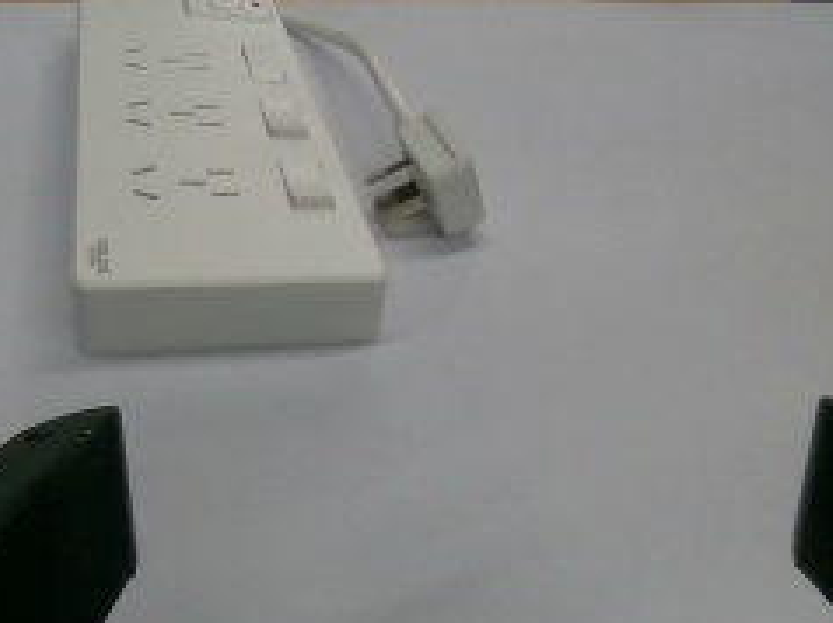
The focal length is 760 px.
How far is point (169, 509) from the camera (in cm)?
18.1
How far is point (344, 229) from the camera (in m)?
0.231
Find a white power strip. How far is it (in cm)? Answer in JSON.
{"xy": [229, 257], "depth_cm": 21.1}
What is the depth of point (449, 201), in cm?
26.3
